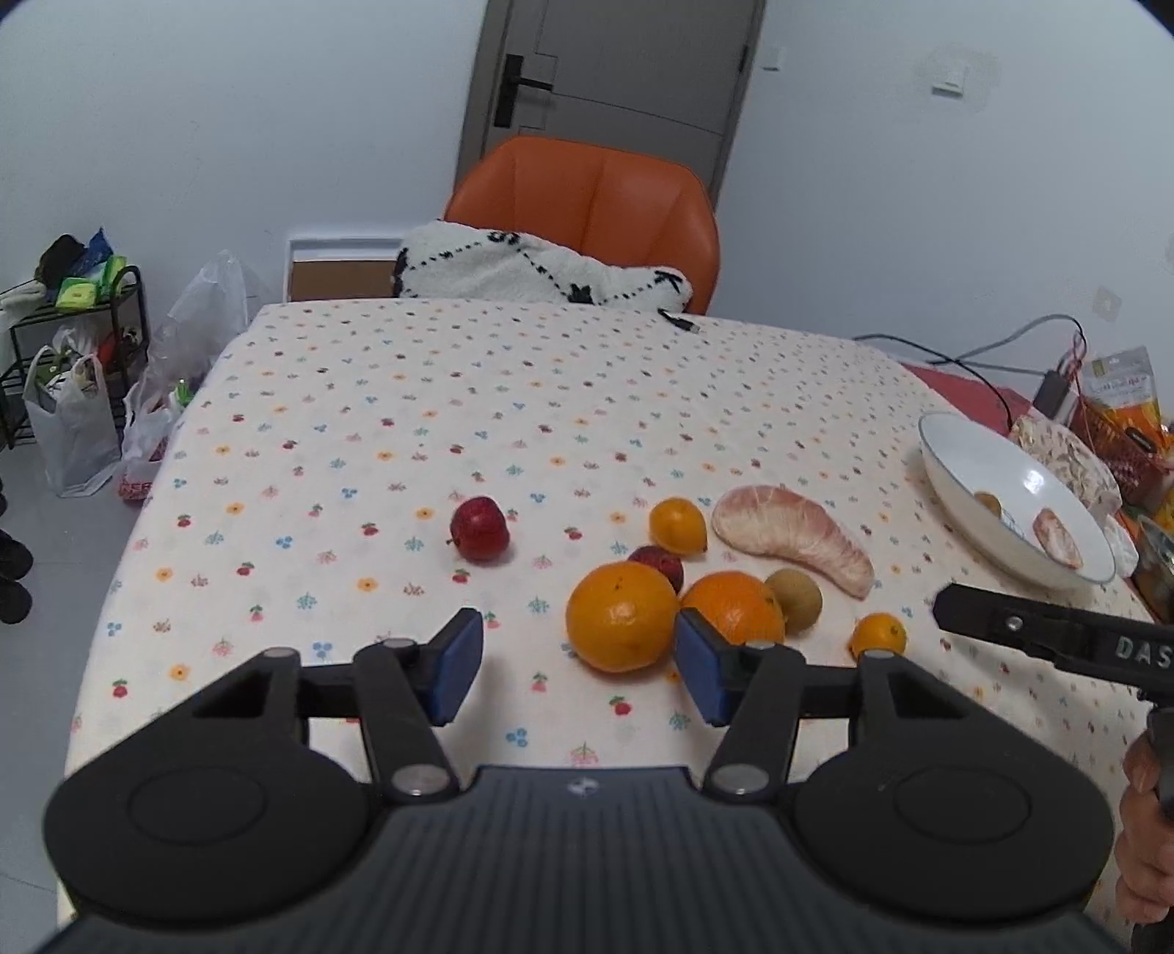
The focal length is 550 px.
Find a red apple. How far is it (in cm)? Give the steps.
Pixel: (479, 528)
Edge pixels: (471, 498), (487, 564)
Span in pixels = √((487 − 471)² + (564 − 498)²) = 68 px
Physical span ≈ 2.7 cm
Depth = focal length × physical span / span in pixels = 550 × 2.7 / 68 = 21.8 cm
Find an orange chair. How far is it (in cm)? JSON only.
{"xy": [587, 213], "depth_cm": 89.9}
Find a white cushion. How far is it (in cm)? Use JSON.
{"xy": [539, 271], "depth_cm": 80.6}
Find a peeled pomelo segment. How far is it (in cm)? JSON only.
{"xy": [795, 539], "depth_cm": 25.4}
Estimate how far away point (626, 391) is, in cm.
37.4
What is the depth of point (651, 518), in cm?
24.5
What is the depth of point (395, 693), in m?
0.08
